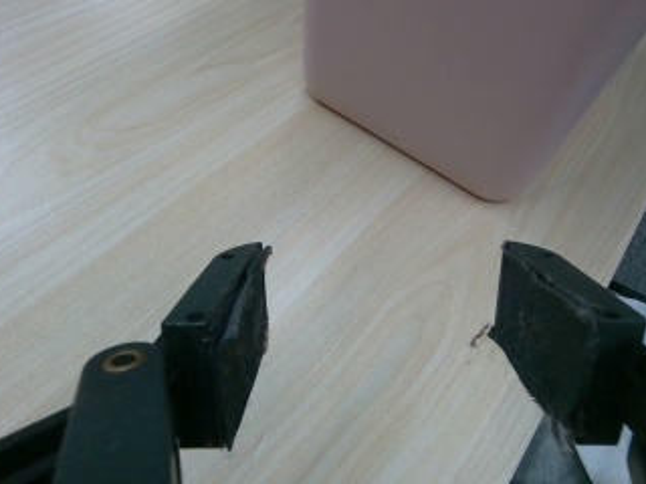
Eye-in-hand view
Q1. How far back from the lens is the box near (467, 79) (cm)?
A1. About 18.7 cm.

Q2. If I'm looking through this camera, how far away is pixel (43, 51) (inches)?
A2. About 10.9 in.

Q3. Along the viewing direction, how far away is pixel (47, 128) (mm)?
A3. Approximately 242 mm.

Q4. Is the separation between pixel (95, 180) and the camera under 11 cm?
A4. no

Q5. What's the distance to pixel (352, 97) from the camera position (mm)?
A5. About 240 mm.

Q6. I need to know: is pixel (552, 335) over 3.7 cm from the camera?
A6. yes

